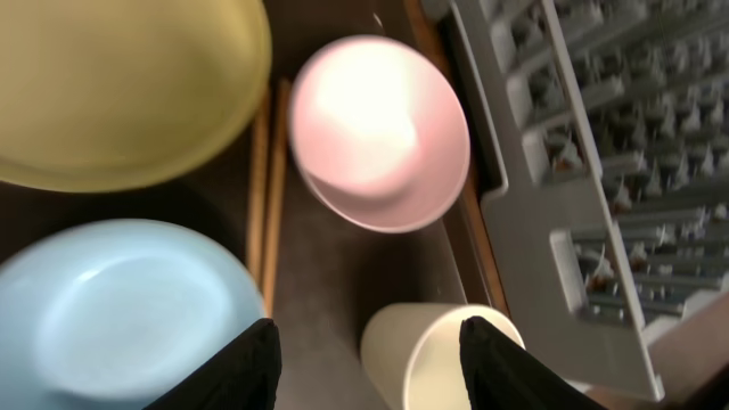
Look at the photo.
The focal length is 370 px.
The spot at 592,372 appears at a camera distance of 0.252 meters.
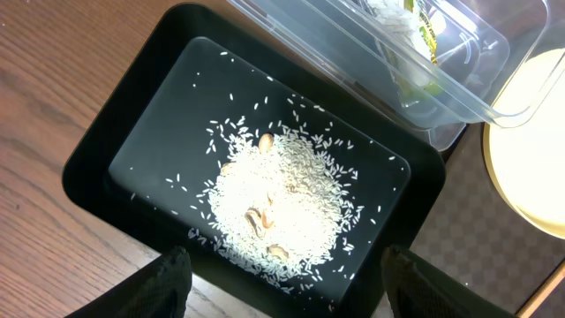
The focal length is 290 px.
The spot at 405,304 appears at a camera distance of 0.080 meters.
